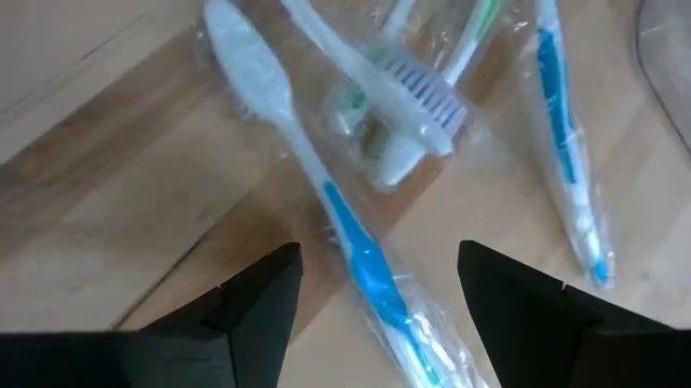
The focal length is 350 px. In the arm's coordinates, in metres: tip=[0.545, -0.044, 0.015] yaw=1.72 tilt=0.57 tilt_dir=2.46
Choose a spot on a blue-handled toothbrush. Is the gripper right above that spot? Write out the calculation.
Blue-handled toothbrush: at (362, 253)
Where the gripper would land: (386, 253)
Gap right in the image ≈ -0.009 m
Gap up in the image ≈ 0.000 m
Image right, in the arm's axes = (cos(yaw), sin(yaw)) = (cos(1.72), sin(1.72)) = (-0.149, 0.989)
Image up, in the arm's axes = (-sin(yaw), cos(yaw)) = (-0.989, -0.149)
Move = gap right · image right + gap up · image up = -0.009 · (-0.149, 0.989) + 0.000 · (-0.989, -0.149) = (0.001, -0.009) m
Target = tip + move = (0.545, -0.044) + (0.001, -0.009) = (0.546, -0.053) m
Distance to move = √(0.001² + (-0.009)²) = 0.009 m
Lined up (within 0.02 m)? 0.009 < 0.02, so yes
